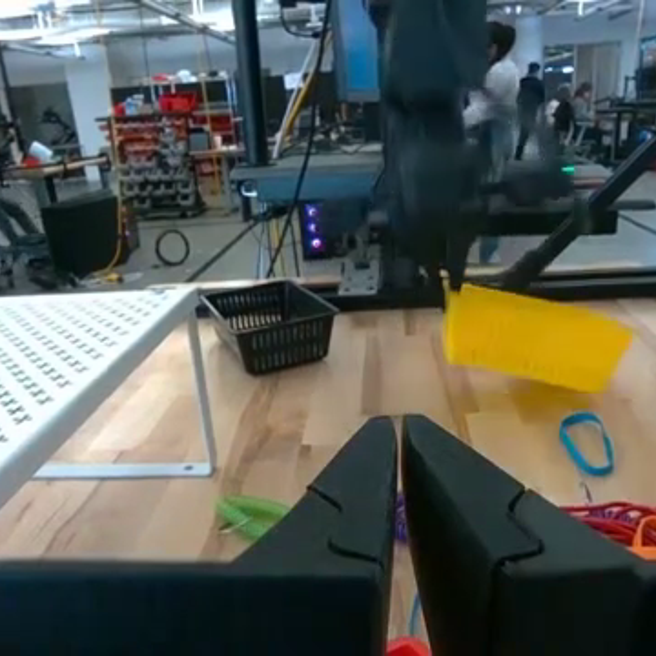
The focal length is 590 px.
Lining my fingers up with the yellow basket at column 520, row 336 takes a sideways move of 13.3cm right.
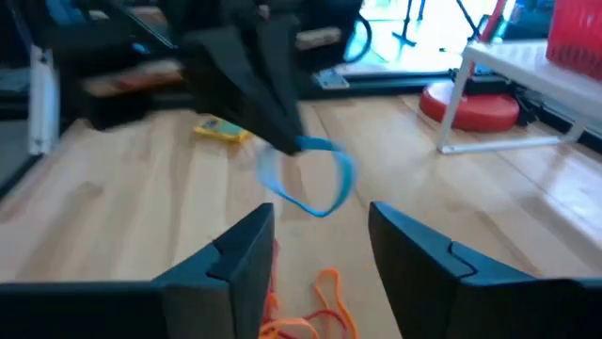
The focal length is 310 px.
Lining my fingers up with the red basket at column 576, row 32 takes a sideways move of 21.9cm right.
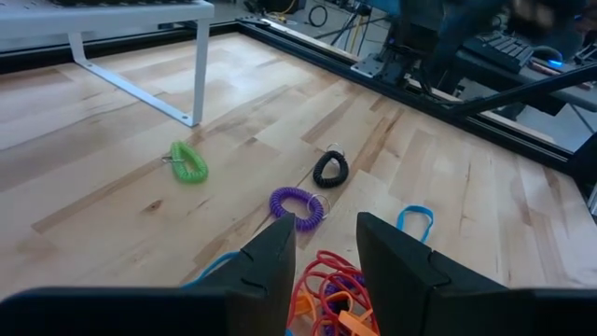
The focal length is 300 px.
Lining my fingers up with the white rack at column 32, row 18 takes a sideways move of 16.7cm left.
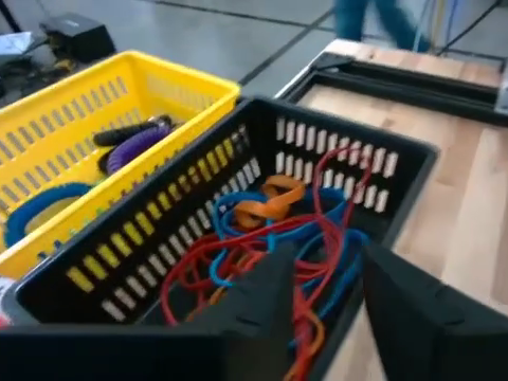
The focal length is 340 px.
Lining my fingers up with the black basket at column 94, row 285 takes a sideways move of 9.9cm left.
